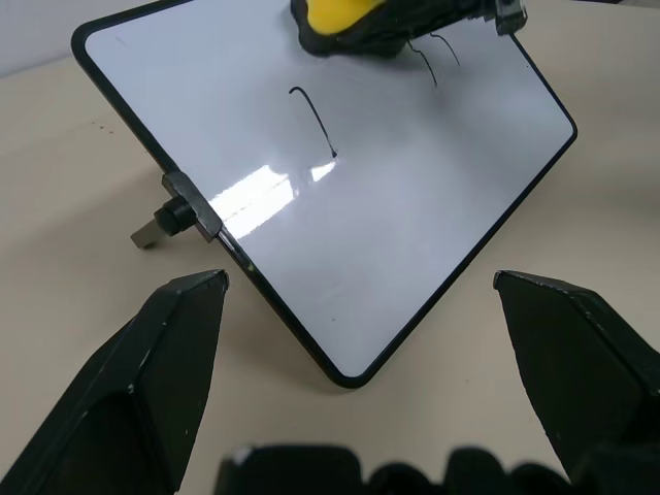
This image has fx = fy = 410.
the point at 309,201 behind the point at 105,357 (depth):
13.4 cm.
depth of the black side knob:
16.6 cm.
